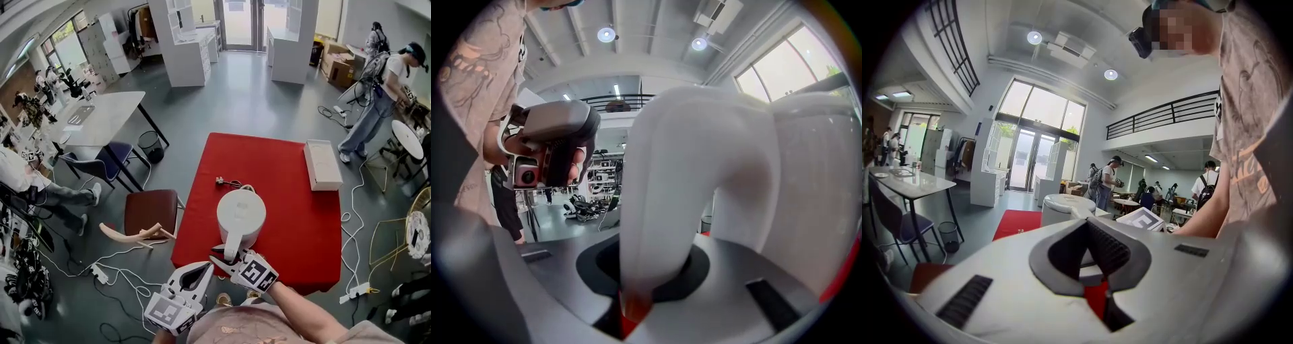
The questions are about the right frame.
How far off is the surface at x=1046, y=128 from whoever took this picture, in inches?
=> 135.2 inches.
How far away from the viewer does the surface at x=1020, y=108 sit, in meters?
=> 2.947 meters.
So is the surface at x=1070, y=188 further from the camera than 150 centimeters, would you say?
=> Yep.
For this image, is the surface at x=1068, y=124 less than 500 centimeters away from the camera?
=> Yep.
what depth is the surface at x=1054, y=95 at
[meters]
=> 3.493 meters.
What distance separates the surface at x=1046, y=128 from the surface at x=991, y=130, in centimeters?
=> 204.6 centimeters.
